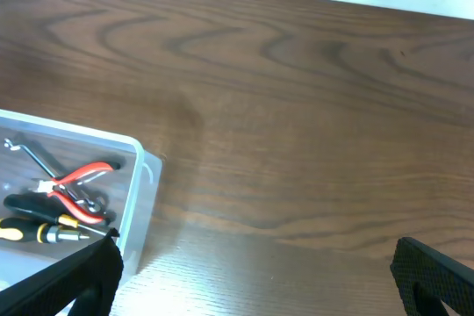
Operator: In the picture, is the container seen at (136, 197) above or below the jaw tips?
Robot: above
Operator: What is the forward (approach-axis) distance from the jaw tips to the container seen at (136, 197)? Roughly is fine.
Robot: 0.18 m
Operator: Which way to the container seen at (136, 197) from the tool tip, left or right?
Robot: left
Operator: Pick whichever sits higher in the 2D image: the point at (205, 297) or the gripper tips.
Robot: the gripper tips
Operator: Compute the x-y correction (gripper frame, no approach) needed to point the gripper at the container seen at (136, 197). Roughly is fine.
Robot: 0.13 m left and 0.09 m down
